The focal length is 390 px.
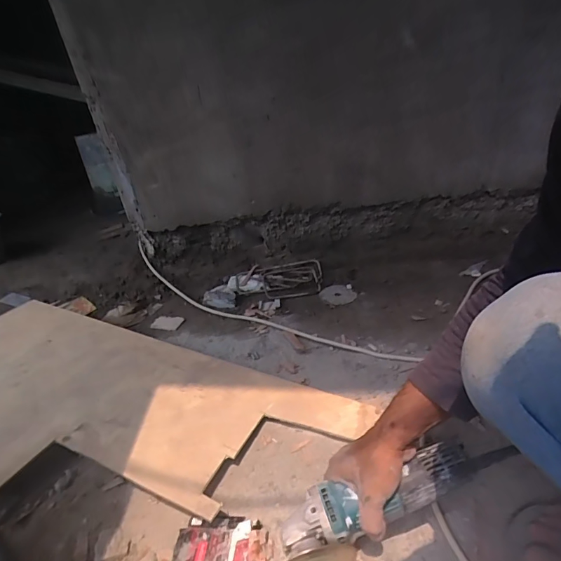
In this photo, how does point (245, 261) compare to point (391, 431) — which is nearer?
point (391, 431)

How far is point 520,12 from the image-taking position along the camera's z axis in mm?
795

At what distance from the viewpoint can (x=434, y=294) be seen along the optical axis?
3.140 feet

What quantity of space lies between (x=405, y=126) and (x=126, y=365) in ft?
2.765

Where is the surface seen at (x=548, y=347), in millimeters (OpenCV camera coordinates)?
(165, 41, 240)

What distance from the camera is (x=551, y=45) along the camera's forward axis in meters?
0.832

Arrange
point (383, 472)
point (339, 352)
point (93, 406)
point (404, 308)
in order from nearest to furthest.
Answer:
1. point (383, 472)
2. point (93, 406)
3. point (339, 352)
4. point (404, 308)

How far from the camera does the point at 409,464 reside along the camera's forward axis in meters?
0.468

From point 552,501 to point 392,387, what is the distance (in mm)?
281

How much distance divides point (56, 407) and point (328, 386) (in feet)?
1.704

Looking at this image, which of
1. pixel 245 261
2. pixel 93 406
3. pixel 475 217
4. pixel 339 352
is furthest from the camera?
pixel 245 261

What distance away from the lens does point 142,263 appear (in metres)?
1.220

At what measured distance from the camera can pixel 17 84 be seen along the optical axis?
6.713ft

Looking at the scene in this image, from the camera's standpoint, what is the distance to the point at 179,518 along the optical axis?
0.580m

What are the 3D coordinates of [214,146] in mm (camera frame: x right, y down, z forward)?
(-169, -340, 996)

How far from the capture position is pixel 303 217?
3.608 ft

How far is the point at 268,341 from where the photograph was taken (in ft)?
3.012

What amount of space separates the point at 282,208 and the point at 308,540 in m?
0.810

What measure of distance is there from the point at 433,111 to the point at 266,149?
0.416 m

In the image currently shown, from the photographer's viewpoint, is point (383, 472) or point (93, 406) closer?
point (383, 472)

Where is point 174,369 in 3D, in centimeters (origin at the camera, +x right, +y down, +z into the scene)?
(-22.0, 18.6, 81.5)

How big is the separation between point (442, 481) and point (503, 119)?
0.820 meters

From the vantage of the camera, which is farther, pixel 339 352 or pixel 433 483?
pixel 339 352
